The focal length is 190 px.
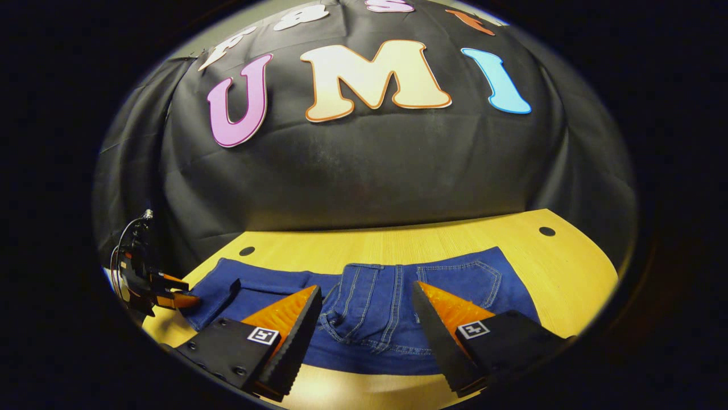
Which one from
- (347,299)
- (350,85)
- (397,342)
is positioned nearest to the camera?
(397,342)

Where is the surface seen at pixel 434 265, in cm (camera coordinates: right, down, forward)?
(12.5, 11.5, 29.6)

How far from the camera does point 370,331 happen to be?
0.617ft

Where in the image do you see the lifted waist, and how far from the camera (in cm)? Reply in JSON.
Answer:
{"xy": [364, 319], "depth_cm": 20.9}

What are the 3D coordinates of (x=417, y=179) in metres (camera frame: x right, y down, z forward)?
(0.128, -0.083, 0.429)

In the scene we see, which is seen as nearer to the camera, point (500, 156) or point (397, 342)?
point (397, 342)

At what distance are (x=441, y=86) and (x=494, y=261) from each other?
45.7cm

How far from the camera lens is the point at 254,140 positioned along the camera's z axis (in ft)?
1.333

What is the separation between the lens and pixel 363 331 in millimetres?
190

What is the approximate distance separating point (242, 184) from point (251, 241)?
0.715ft

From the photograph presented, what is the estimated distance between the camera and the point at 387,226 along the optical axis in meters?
0.507

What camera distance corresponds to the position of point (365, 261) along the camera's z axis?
37.5cm

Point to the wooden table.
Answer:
[568,267]

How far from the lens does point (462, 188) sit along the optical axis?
0.425m

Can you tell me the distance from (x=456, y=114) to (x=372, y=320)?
508 millimetres

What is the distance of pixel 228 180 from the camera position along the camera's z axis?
472mm

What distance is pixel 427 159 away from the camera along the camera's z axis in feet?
1.327

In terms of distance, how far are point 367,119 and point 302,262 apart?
16.18 inches

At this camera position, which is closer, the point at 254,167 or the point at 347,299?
the point at 347,299
